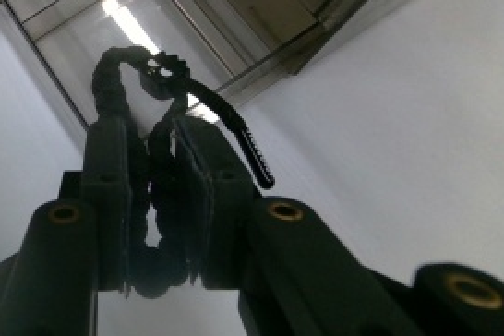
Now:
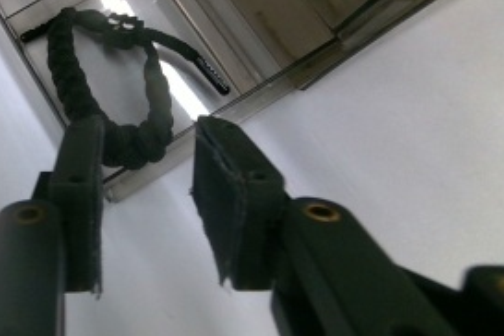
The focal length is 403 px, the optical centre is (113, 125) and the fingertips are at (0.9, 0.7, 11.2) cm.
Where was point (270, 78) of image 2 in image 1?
[259, 62]
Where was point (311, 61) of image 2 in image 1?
[297, 47]
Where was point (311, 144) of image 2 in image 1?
[305, 124]
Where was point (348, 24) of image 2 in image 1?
[325, 8]
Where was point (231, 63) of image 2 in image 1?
[230, 56]
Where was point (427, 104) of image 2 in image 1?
[415, 82]
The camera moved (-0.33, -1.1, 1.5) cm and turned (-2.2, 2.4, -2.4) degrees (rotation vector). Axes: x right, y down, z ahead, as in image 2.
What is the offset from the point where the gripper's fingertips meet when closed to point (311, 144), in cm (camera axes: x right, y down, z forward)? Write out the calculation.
In image 1: (305, 124)
Lens distortion: small
Corrected for the turn = (305, 124) rotated by (2.2, -2.4, 2.4) degrees = (285, 116)
Disparity in y = 116 - 144 = -28 px
Pixels from centre = 116 - 125 = -9 px
Depth = (focal length * move down - pixels from centre * move ahead) / disparity = (403 * (-1.1) - (-9) * 1.5) / (-28) = (-443.3 - (-13.5)) / (-28) = -429.8 / (-28) = 15.3 cm
Right of the camera = (x - centre x) * depth / focal length = (311 - 113) * 15.3 / 403 = 7.5 cm
Down from the camera = (y - centre y) * depth / focal length = (144 - 125) * 15.3 / 403 = 0.7 cm
Offset = (right, down, depth) - fingertips = (7.5, 0.7, 15.3) - (0.9, 0.7, 11.2) = (6.6, 0.0, 4.1) cm
Between the fingers? no
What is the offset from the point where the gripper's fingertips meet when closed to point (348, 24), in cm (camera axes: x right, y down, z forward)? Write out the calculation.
In image 1: (325, 8)
Lens distortion: small
Corrected for the turn = (325, 8) rotated by (2.2, -2.4, 2.4) degrees = (311, 2)
Disparity in x = 311 - 348 = -37 px
Pixels from centre = 311 - 113 = 198 px
Depth = (focal length * move right - pixels from centre * move ahead) / disparity = (403 * (-0.33) - 198 * 1.5) / (-37) = (-132.99 - 297) / (-37) = -429.99 / (-37) = 11.6 cm
Right of the camera = (x - centre x) * depth / focal length = (348 - 113) * 11.6 / 403 = 6.8 cm
Down from the camera = (y - centre y) * depth / focal length = (24 - 125) * 11.6 / 403 = -2.9 cm
Offset = (right, down, depth) - fingertips = (6.8, -2.9, 11.6) - (0.9, 0.7, 11.2) = (5.9, -3.6, 0.4) cm
Between the fingers? no
